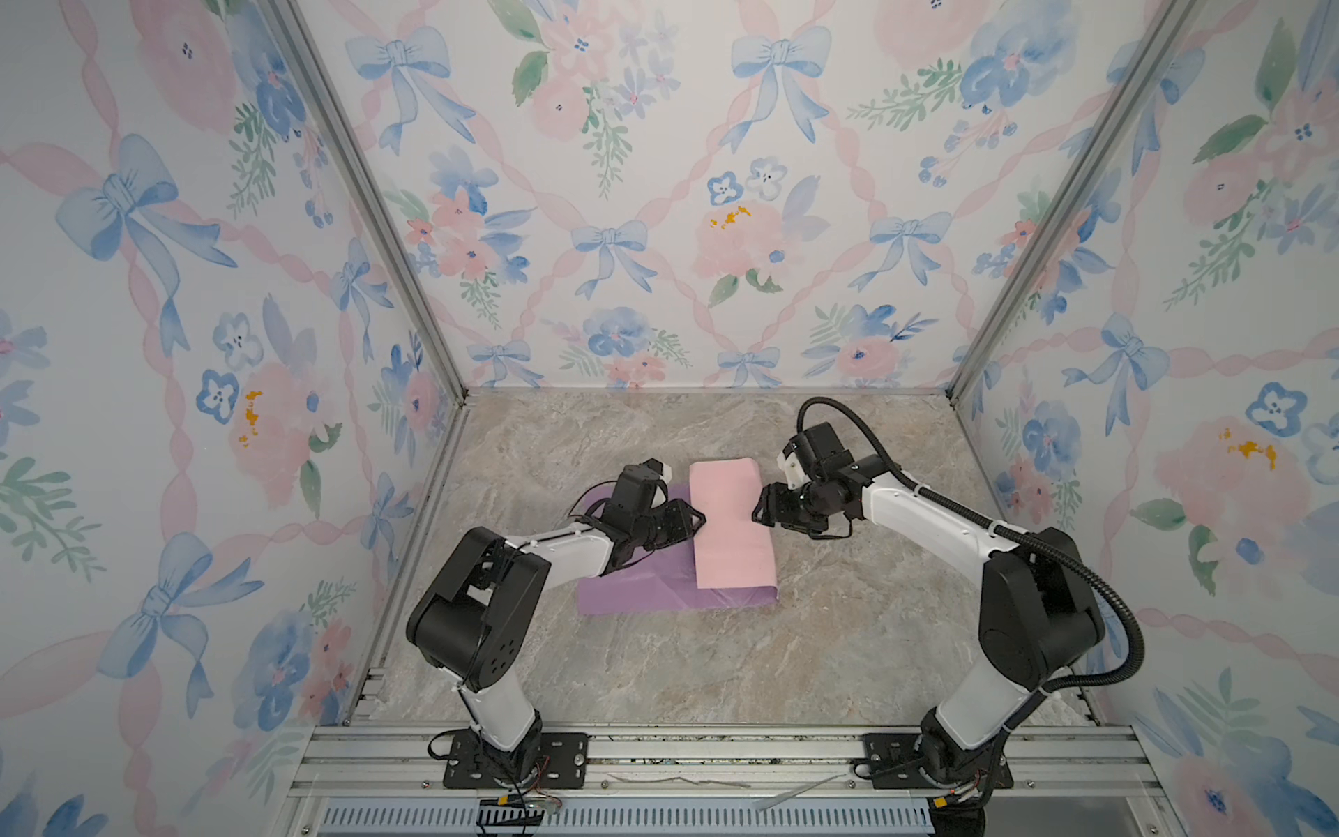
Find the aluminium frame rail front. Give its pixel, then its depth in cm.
(631, 762), 77.0 cm
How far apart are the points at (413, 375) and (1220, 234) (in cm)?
133.4
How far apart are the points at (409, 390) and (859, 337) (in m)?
0.981
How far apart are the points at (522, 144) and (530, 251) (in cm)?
19.7
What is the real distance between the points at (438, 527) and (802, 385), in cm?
87.7
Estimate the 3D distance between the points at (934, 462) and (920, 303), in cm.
34.2
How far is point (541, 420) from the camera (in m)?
1.192
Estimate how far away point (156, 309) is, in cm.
52.8
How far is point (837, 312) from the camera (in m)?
1.132
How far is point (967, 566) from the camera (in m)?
0.526
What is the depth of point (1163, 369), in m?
0.744
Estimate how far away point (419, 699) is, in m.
0.809
